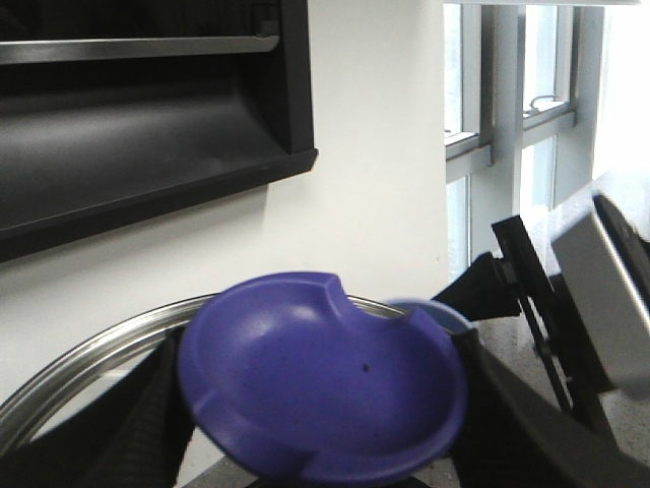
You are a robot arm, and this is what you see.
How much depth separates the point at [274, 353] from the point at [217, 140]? about 32.2 centimetres
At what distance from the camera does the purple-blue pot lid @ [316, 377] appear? about 11.7 centimetres
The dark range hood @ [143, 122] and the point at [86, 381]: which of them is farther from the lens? the dark range hood @ [143, 122]
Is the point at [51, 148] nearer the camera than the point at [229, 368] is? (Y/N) N
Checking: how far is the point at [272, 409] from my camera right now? about 10.8 centimetres
